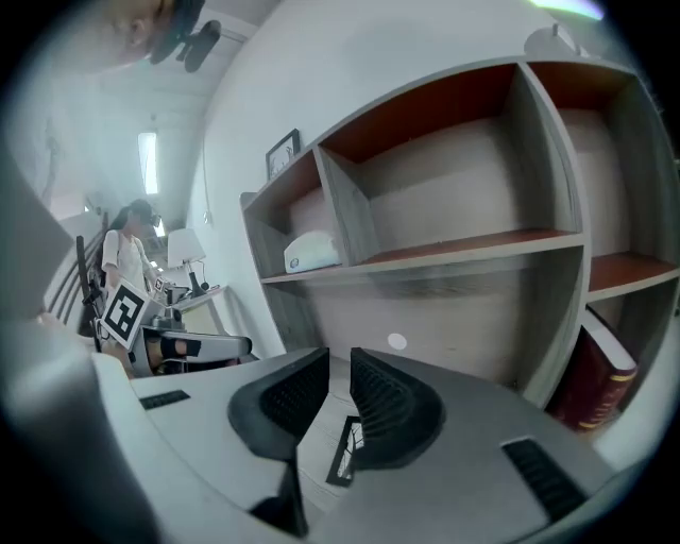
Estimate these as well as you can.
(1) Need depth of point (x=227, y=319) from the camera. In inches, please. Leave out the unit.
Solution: 63.2
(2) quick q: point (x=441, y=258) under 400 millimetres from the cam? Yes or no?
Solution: Yes.
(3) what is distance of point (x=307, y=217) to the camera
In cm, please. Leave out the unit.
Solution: 44.3
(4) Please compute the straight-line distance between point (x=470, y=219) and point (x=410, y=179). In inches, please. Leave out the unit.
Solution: 5.1
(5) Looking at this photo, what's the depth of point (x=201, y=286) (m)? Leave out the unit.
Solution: 1.101
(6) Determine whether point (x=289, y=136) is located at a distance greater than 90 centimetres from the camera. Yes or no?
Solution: No.
